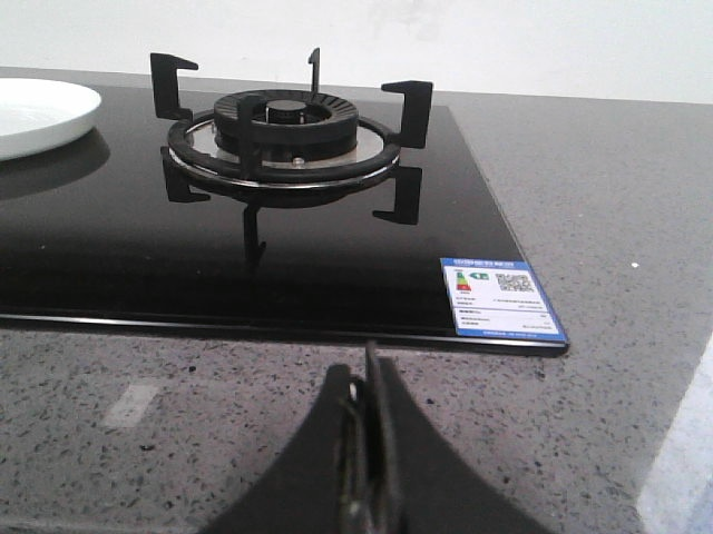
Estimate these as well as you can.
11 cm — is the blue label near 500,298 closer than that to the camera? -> Nope.
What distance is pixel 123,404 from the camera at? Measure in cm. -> Looking through the camera, pixel 123,404 is about 19.5 cm away.
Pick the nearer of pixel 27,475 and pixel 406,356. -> Of pixel 27,475 and pixel 406,356, nearest the camera position is pixel 27,475.
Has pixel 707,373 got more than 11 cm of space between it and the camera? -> Yep.
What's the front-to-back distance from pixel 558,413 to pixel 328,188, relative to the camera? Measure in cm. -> With pixel 558,413 set to zero depth, pixel 328,188 sits at 15.9 cm.
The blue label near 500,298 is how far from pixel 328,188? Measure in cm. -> As the crow flies, pixel 328,188 to the blue label near 500,298 is 15.1 cm.
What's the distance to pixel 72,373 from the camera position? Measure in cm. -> The photo places pixel 72,373 at a depth of 20.7 cm.
